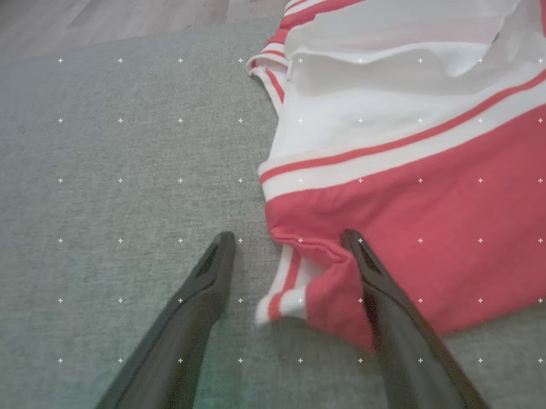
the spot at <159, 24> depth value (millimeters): 1090
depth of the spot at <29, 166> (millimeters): 147
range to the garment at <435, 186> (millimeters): 97
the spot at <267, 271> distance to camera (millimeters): 96
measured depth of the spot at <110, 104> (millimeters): 170
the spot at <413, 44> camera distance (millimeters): 117
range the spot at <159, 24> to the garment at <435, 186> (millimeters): 1300
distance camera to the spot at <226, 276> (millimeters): 87
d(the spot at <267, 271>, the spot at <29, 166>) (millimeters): 141
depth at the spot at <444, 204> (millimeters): 94
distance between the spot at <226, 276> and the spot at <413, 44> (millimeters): 122
